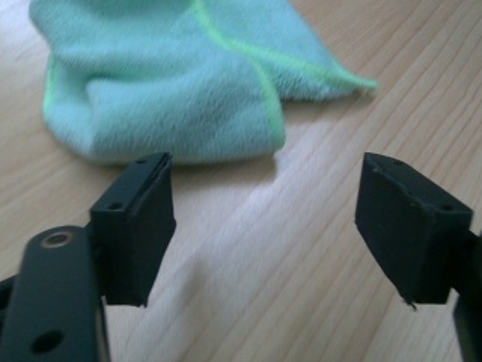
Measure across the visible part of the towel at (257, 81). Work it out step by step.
Real size ≈ 17.7 cm
Opposite edges: (47, 81), (374, 81)
Apparent size = 374 - 47 = 327 px
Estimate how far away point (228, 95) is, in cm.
14.8
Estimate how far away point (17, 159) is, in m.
0.158
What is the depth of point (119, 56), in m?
0.159
